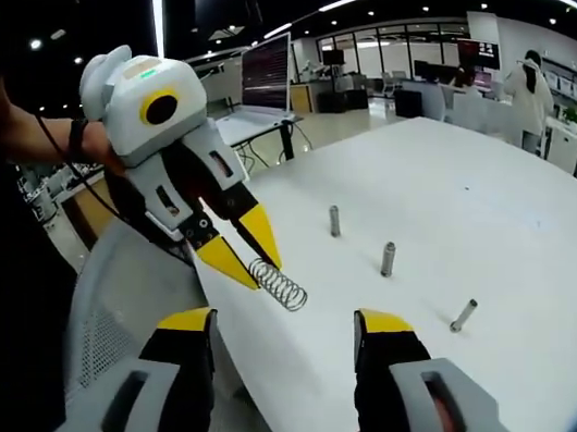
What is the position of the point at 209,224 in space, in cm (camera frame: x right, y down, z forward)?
(-5.4, 0.6, 15.1)

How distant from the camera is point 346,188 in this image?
0.521 m

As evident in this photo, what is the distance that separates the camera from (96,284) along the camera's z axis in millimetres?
186

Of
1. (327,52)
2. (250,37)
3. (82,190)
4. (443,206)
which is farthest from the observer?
(250,37)

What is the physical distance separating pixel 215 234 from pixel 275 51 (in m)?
0.609

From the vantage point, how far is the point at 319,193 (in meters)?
0.526

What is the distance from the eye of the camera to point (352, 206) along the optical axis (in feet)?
1.506

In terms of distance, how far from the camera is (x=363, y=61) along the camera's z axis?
481.0 cm

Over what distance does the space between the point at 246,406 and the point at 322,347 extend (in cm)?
11.9

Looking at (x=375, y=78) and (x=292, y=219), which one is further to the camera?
(x=375, y=78)

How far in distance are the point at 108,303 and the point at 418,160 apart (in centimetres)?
75.5

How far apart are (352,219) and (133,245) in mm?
378

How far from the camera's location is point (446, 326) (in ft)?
0.696

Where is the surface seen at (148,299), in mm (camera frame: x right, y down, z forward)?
(-191, 116, 259)

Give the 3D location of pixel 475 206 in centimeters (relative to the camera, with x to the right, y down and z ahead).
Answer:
(40.1, -1.9, 37.5)

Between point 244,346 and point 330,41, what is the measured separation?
6.911m

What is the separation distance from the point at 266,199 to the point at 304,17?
5.961 meters

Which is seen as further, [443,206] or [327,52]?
[327,52]

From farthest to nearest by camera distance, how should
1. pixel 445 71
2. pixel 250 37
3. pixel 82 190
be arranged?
pixel 250 37 → pixel 445 71 → pixel 82 190

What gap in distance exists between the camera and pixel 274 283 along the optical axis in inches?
6.13

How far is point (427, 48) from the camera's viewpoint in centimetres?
371.5

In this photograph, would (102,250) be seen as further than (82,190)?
No

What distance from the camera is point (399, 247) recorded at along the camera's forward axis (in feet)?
1.123
